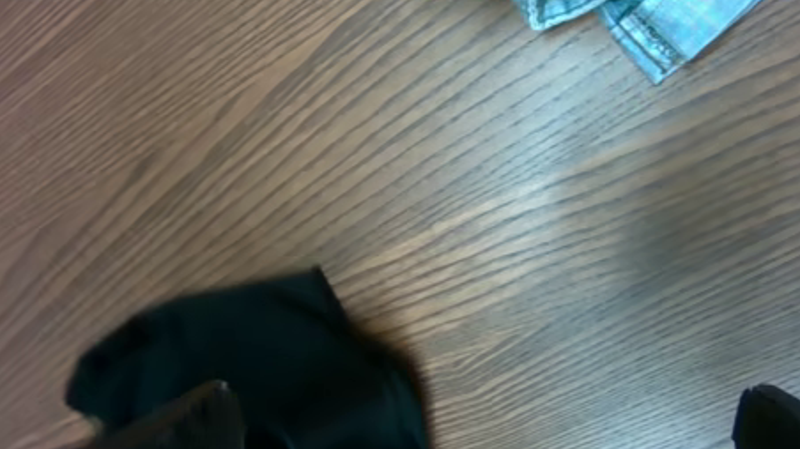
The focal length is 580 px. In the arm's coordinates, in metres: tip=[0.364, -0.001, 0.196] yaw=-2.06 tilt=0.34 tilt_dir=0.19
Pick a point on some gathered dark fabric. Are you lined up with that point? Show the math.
Gathered dark fabric: at (262, 336)
Spot straight below the gripper: (576, 209)
Offset right in the picture ≈ -0.180 m
Offset up in the picture ≈ -0.083 m
Picture right, in the arm's axes = (cos(yaw), sin(yaw)) = (cos(-2.06), sin(-2.06)) = (-0.470, -0.883)
Picture up, in the arm's axes = (-sin(yaw), cos(yaw)) = (0.883, -0.470)
Move = offset right * picture right + offset up * picture up = -0.180 * (-0.470, -0.883) + (-0.083) * (0.883, -0.470) = (0.011, 0.198) m
Target = tip + move = (0.364, -0.001) + (0.011, 0.198) = (0.375, 0.197) m
Distance to move = sqrt(0.011^2 + 0.198^2) = 0.198 m
Lined up (within 0.02 m)? 0.198 >= 0.02, so no
